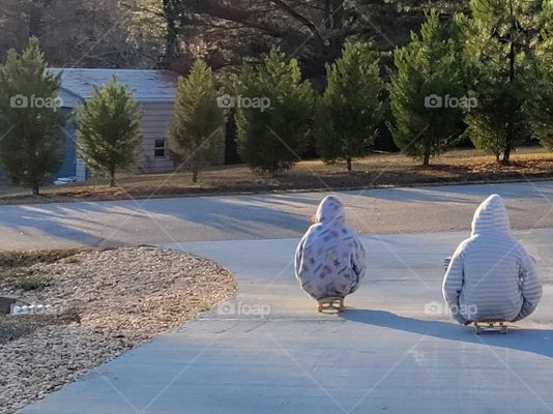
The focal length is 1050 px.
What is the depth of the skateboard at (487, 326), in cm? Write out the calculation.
Edges: (472, 327), (508, 326)
True size ~ 30.4 cm
Size in pixels = sqrt((508 - 472)**2 + (327 - 326)**2) = 36 px
Distance from the camera = focal length * true size / size in pixels = 1050 * 30.4 / 36 = 886.7 cm
